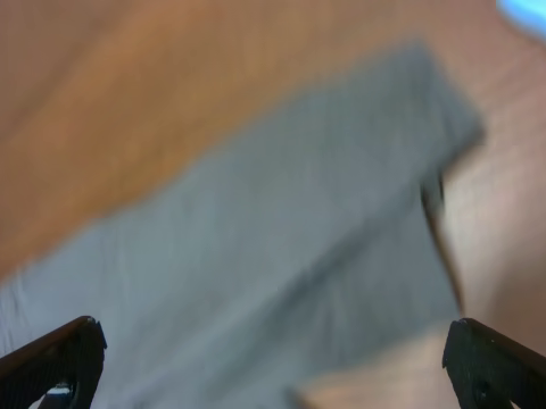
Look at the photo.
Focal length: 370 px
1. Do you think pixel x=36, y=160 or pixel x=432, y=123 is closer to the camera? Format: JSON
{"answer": "pixel x=432, y=123"}
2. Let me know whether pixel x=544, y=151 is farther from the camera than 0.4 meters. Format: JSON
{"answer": false}
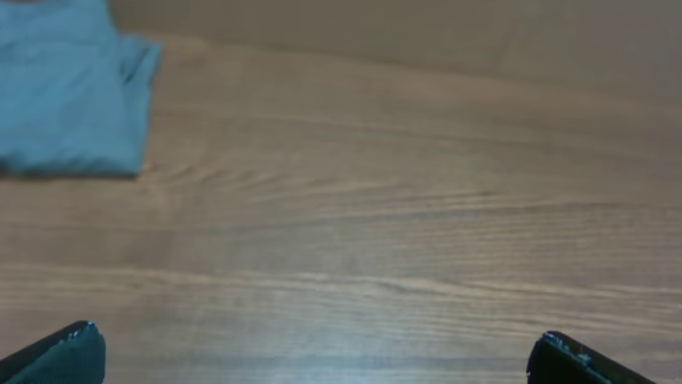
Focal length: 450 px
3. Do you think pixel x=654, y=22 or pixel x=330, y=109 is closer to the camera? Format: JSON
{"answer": "pixel x=330, y=109"}
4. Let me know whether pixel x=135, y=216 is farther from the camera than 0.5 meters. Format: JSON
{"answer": false}
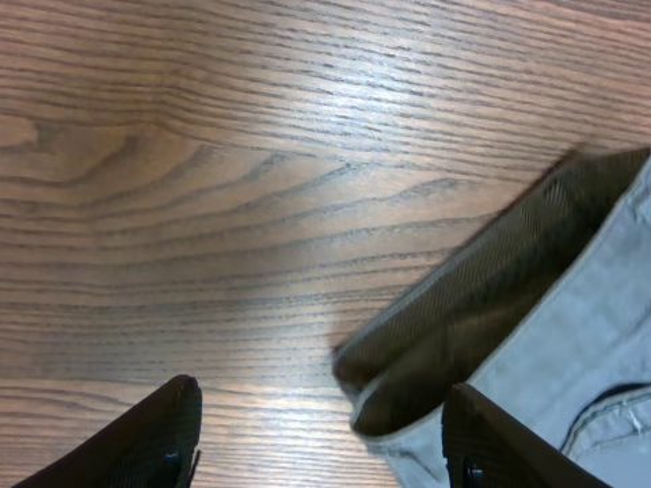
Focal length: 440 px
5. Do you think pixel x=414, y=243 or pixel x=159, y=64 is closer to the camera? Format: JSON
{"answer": "pixel x=159, y=64"}
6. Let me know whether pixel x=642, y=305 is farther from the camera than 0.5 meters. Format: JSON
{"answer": false}
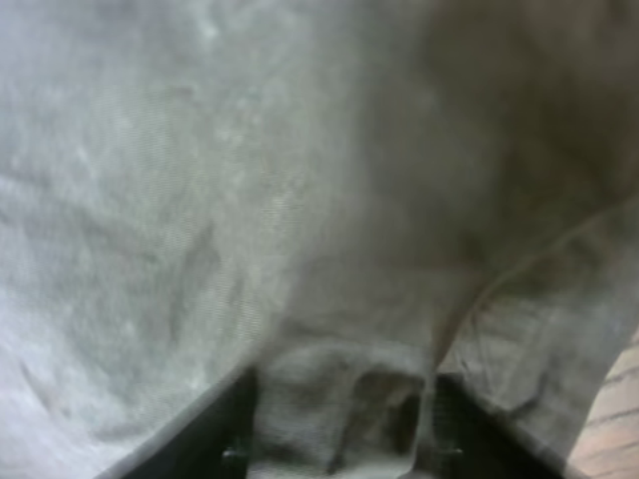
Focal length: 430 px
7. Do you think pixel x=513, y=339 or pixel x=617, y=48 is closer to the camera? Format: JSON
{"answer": "pixel x=617, y=48"}
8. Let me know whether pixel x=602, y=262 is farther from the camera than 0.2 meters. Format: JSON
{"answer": false}
